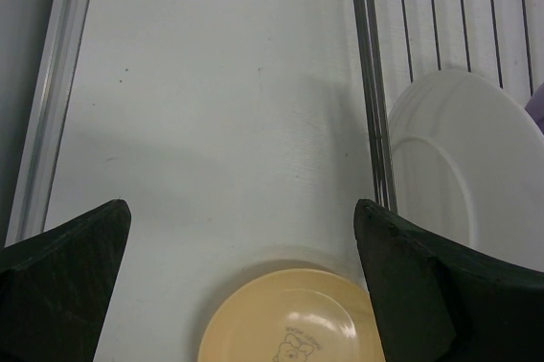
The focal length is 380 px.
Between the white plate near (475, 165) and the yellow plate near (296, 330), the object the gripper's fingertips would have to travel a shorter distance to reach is the white plate.
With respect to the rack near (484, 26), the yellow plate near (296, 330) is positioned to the left in the frame.
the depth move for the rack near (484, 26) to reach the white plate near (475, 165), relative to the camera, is closer
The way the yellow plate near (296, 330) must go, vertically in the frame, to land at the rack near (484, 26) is up.
